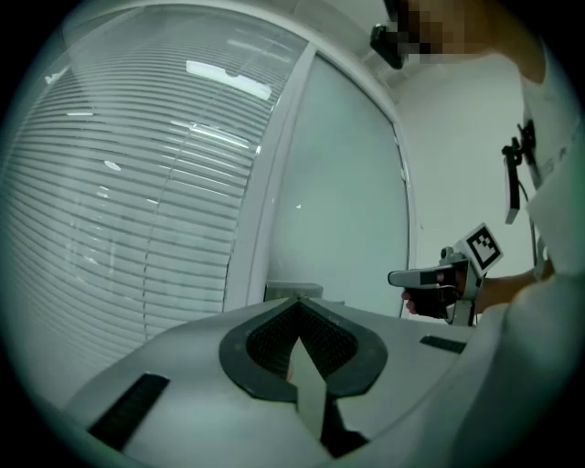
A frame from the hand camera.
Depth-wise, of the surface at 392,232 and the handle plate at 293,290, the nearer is the handle plate at 293,290.
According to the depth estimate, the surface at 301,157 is 0.35 m from the camera.
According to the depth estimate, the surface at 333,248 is 0.39 m from the camera.
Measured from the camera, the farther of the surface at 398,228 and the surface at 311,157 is the surface at 398,228.
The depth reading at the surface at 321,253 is 0.36 m.
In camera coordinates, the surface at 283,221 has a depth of 0.31 m.
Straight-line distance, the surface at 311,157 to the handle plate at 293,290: 0.36 m.
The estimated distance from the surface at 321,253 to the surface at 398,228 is 0.54 m.
